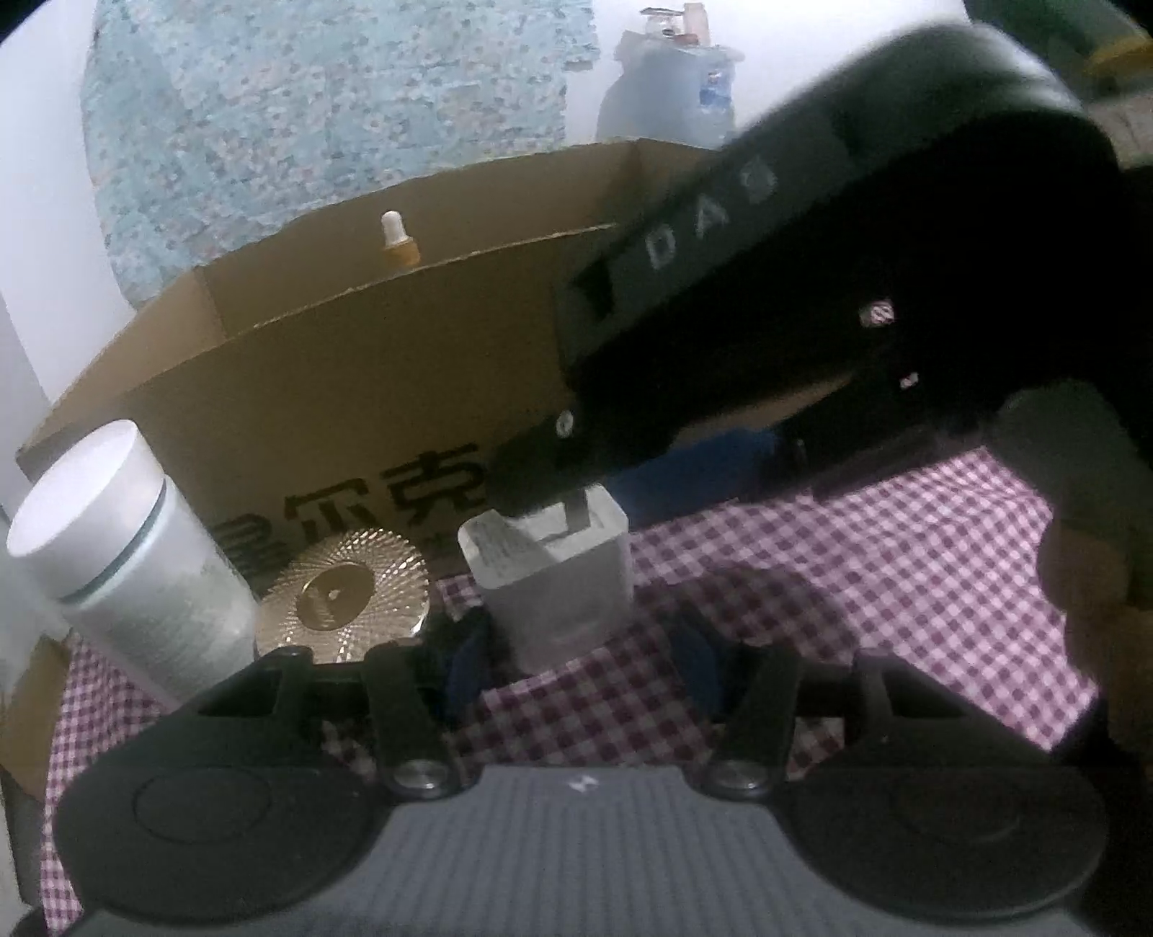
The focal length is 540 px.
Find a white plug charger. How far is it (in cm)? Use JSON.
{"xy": [555, 577], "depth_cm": 14.2}
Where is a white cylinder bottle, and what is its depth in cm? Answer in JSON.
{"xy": [123, 548], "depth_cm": 9.3}
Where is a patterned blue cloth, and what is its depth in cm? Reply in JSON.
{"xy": [325, 122], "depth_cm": 99.1}
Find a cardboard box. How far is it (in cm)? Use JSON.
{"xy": [346, 403], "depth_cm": 14.4}
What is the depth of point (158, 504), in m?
0.107
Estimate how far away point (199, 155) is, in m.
0.877
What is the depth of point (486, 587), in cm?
13.6
